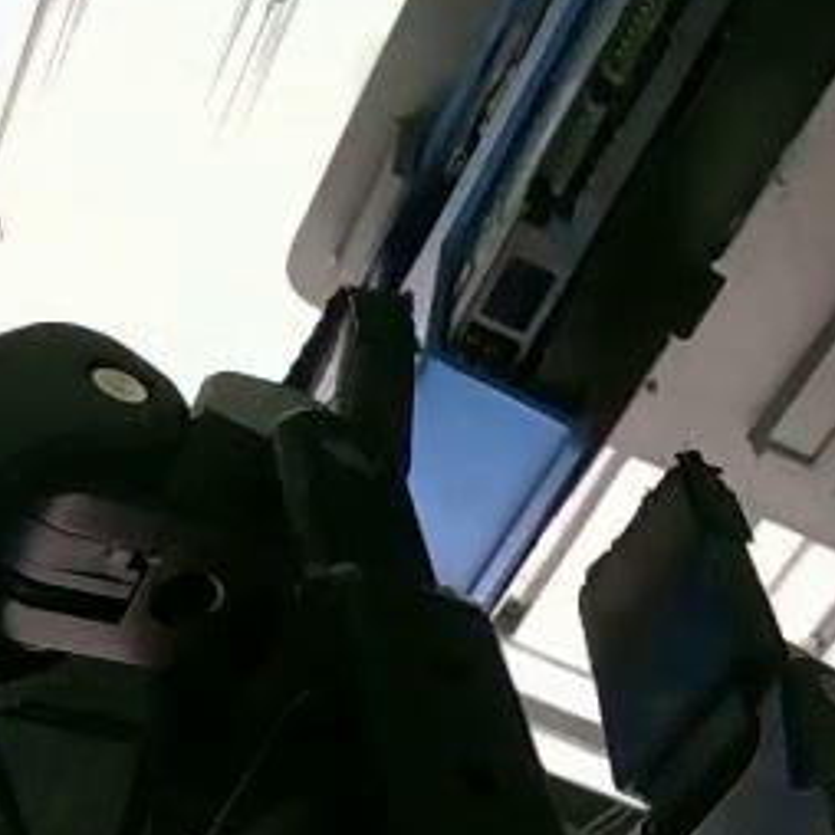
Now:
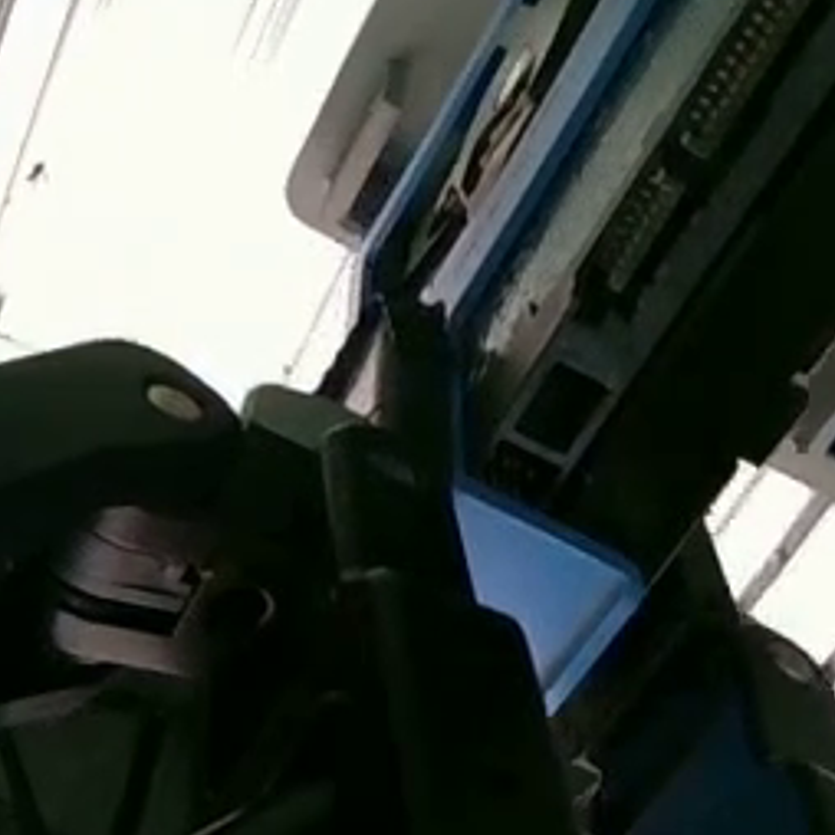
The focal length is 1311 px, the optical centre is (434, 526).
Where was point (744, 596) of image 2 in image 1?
hidden
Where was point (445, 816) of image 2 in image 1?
on the gripper
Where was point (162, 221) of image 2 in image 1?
[133, 285]
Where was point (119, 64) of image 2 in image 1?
[82, 111]
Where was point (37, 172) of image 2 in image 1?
out of view
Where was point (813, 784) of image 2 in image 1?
on the gripper
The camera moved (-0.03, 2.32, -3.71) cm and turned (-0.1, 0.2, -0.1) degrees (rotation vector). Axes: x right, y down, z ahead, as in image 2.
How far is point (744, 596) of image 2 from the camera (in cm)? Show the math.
In image 1: hidden, so can't triangulate
Estimated depth: about 40.7 cm
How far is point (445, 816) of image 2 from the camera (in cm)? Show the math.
In image 1: it moves with the camera, so can't triangulate
Estimated depth: about 7.6 cm
